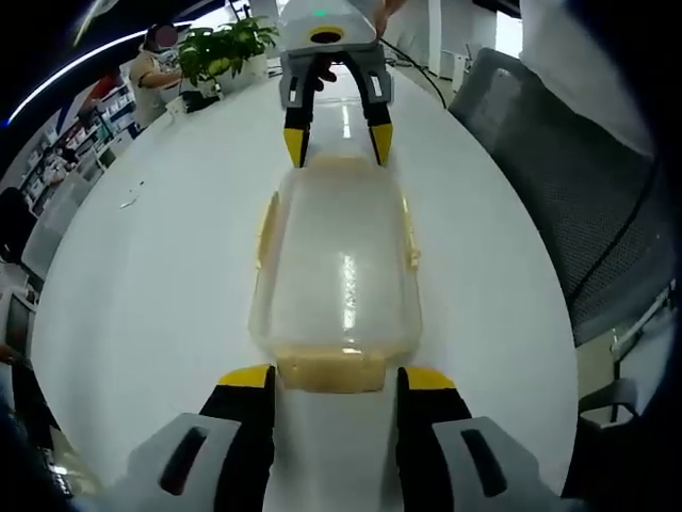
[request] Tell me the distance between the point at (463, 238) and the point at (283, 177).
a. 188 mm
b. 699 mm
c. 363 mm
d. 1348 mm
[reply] a
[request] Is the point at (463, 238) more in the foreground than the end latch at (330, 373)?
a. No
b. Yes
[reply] a
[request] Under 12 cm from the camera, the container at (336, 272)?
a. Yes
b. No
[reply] b
